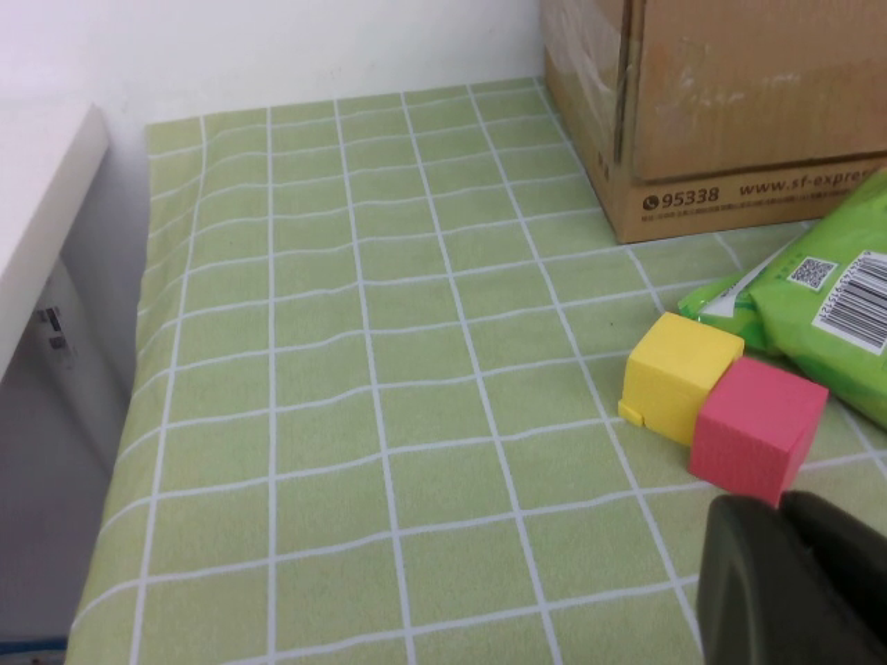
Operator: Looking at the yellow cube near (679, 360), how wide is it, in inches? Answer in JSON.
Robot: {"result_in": 1.4}
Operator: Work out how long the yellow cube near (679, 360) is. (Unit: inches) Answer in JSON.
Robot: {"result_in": 2.0}
